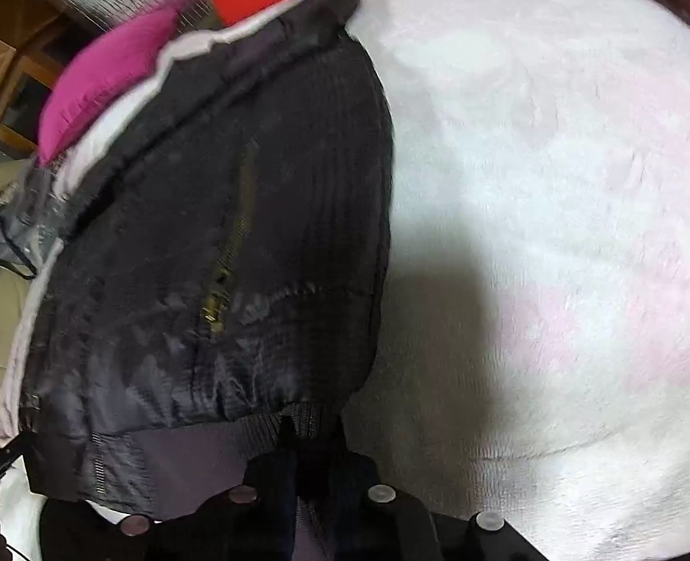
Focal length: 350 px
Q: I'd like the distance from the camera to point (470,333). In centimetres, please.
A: 13.2 centimetres
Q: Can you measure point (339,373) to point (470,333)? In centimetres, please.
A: 5.6 centimetres
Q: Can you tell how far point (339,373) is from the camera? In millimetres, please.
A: 115 millimetres
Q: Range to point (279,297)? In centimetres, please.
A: 13.7 centimetres
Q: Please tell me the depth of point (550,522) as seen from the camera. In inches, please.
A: 3.5 inches
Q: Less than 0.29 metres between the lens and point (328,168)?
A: yep
